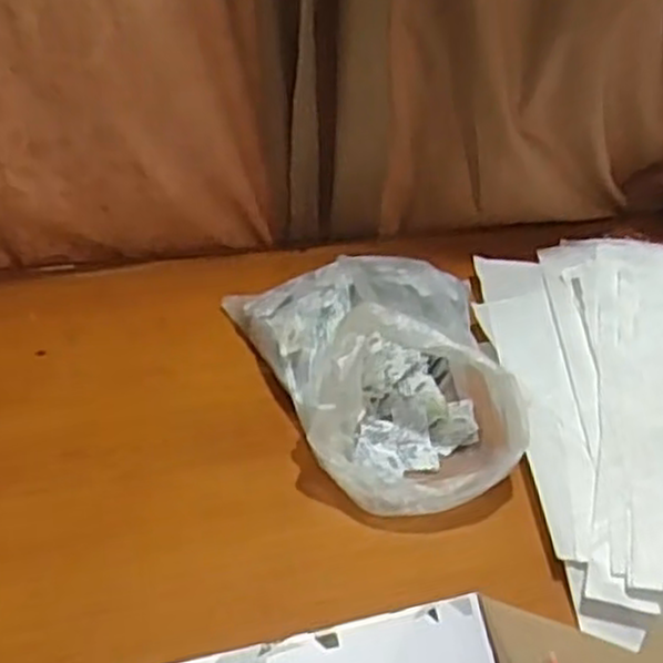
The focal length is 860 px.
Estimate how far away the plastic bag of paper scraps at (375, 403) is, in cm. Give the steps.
Edge pixels: (331, 262), (456, 508)
Physical size ~ 22.4 cm
Apparent size = sqrt((456 - 331)**2 + (508 - 262)**2) = 276 px
Distance from the camera = focal length * physical size / apparent size = 860 * 22.4 / 276 = 69.8 cm
